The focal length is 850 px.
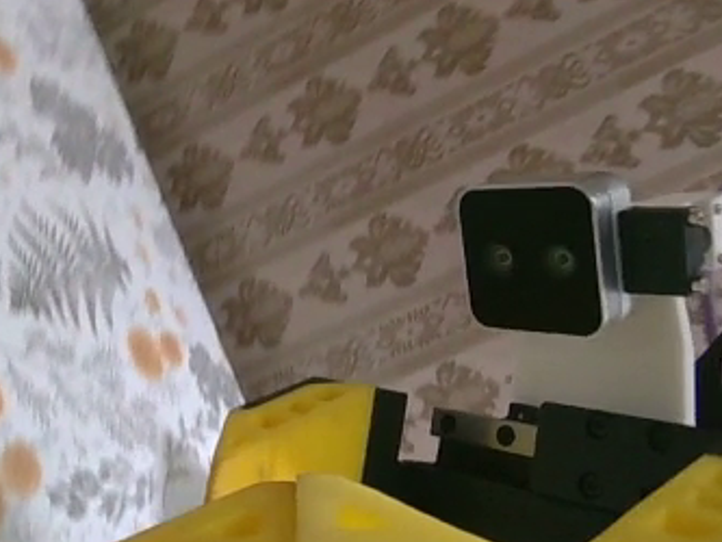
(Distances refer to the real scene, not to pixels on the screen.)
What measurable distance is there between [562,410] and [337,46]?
591 millimetres

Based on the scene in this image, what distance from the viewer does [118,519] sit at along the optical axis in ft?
1.601

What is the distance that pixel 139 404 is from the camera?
1.845ft

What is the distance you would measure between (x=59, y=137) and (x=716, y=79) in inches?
20.47

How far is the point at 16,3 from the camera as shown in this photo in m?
0.636

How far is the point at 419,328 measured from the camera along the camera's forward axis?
2.457 feet

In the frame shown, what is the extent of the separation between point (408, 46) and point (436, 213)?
15.2cm

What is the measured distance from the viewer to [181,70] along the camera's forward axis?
2.631ft

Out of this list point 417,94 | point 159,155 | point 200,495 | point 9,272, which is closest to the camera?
point 9,272

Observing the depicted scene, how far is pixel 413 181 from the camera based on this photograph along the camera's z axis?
750mm

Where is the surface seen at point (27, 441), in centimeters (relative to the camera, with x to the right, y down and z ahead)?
(-17.7, 9.1, 44.1)

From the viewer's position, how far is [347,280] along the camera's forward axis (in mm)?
763

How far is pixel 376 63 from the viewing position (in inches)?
29.81

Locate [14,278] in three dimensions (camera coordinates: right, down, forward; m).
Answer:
(-0.206, 0.005, 0.487)

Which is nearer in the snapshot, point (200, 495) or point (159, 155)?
point (200, 495)

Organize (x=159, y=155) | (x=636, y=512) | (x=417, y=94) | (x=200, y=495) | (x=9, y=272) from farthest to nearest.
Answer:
(x=159, y=155), (x=417, y=94), (x=200, y=495), (x=9, y=272), (x=636, y=512)

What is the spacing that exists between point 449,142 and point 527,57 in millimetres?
97

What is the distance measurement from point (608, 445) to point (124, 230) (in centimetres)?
49.8

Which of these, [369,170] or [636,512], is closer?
[636,512]

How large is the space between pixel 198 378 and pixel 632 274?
483 mm

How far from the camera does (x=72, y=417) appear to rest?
486 mm

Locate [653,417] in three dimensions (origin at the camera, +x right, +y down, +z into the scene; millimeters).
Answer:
(76, 38, 232)

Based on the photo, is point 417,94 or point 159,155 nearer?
point 417,94
